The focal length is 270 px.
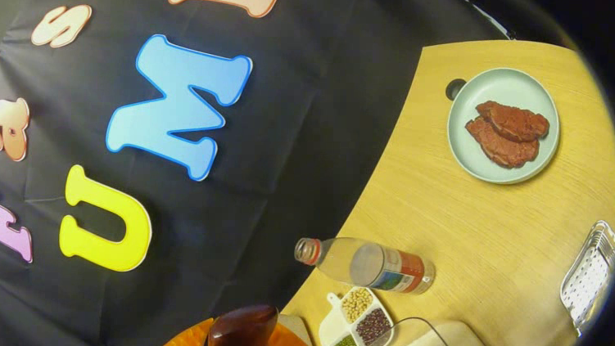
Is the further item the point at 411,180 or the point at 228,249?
the point at 228,249

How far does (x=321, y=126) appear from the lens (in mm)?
616

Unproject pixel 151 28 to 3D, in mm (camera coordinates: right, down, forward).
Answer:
(-341, -435, 482)

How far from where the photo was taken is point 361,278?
0.966 ft

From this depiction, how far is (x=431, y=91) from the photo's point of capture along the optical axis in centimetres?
49.2

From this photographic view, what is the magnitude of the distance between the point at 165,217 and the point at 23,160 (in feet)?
1.72

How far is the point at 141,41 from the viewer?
483 mm

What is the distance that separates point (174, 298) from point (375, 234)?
0.60 m

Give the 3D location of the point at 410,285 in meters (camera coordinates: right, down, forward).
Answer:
(0.155, 0.166, 0.318)

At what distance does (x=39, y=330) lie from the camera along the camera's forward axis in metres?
0.40

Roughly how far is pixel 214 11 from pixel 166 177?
495 millimetres

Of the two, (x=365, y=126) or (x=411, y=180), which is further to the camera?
(x=365, y=126)

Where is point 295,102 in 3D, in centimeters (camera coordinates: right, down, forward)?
(-2.1, -18.4, 59.3)

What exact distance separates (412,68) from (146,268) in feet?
3.15

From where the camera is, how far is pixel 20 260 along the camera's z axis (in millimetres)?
447

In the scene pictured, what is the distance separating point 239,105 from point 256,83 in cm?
7.2

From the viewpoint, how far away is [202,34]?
20.29 inches

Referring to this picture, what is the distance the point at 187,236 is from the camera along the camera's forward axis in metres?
0.60

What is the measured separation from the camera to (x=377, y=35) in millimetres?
579

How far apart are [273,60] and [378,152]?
13.88 inches
